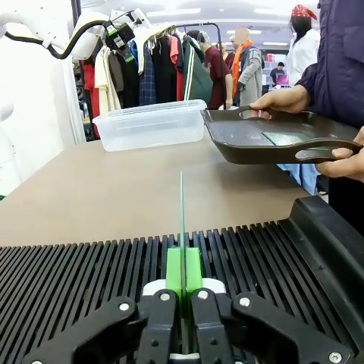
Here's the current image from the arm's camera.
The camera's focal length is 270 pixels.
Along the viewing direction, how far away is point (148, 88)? Approximately 71.7 inches.
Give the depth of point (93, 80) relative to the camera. Somewhere near 75.3 inches.
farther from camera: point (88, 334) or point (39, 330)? The farther one is point (39, 330).
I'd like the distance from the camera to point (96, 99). 78.5 inches.
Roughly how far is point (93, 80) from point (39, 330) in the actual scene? Approximately 80.2 inches.
